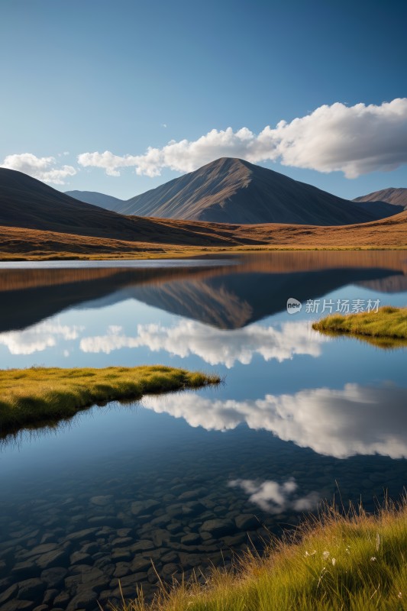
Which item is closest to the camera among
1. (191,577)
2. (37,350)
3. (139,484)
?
(191,577)

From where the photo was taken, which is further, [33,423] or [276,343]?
[276,343]

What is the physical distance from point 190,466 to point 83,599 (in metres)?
6.12

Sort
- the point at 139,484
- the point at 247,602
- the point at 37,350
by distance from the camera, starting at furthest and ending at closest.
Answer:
the point at 37,350, the point at 139,484, the point at 247,602

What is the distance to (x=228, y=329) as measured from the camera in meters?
43.7

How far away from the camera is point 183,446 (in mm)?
16281

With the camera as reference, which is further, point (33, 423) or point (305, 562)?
point (33, 423)

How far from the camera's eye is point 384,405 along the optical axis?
67.7 feet

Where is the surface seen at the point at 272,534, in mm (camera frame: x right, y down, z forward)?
(1611, 5303, 10719)

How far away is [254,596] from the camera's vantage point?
6.48m

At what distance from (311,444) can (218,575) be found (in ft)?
29.2

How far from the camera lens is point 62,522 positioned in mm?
11570

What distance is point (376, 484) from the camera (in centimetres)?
1315

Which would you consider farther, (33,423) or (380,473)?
(33,423)

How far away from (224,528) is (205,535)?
1.79 ft

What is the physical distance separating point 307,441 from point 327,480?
10.6 ft

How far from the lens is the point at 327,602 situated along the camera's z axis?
5.84m

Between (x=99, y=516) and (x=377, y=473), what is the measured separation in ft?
26.7

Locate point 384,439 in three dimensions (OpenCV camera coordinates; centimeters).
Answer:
(650, 482, 1661)

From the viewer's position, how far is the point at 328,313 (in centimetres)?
5106

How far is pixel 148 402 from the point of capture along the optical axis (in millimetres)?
21766

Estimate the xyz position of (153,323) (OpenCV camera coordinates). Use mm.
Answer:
(-5114, 1849, 47625)

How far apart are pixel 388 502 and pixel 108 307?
5017 cm
